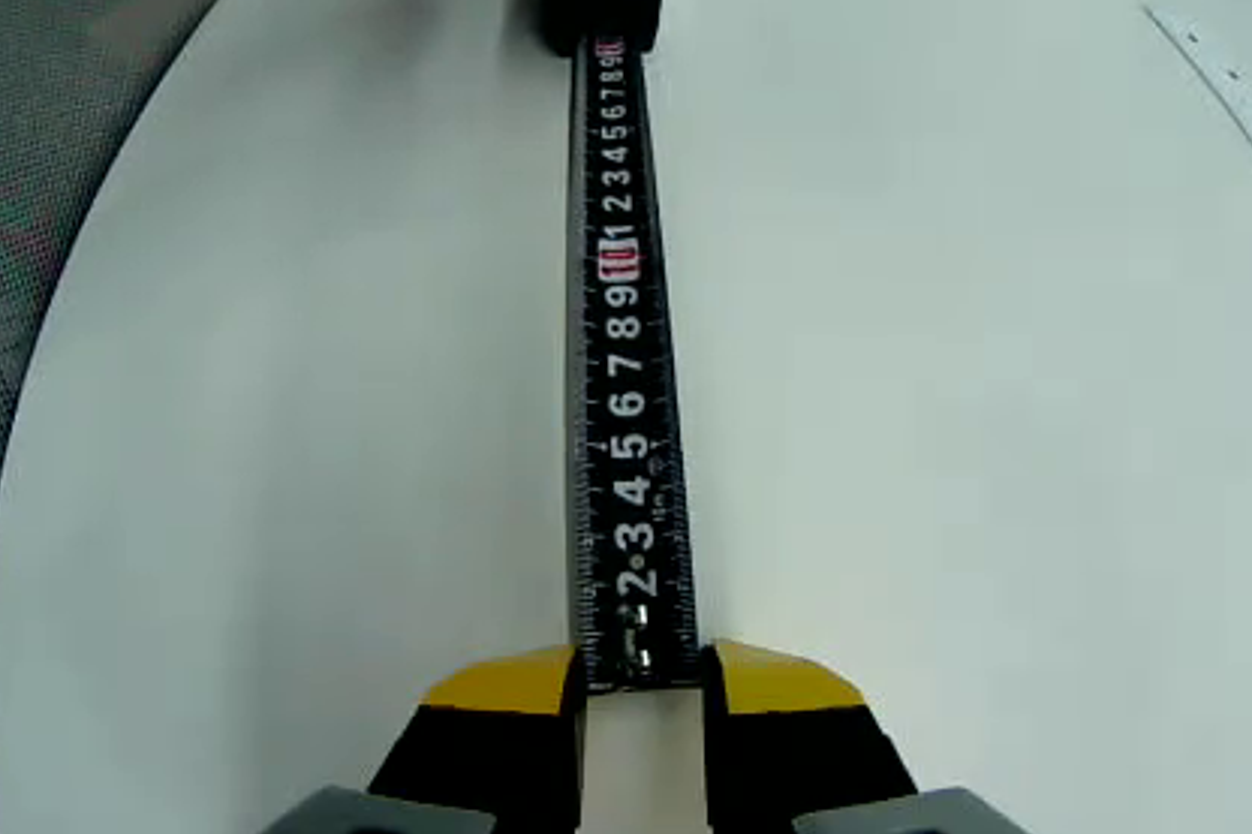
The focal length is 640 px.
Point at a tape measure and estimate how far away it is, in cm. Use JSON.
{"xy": [636, 618], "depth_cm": 11.3}
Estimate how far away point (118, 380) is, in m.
0.171
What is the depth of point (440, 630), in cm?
13.1
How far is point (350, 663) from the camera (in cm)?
12.8
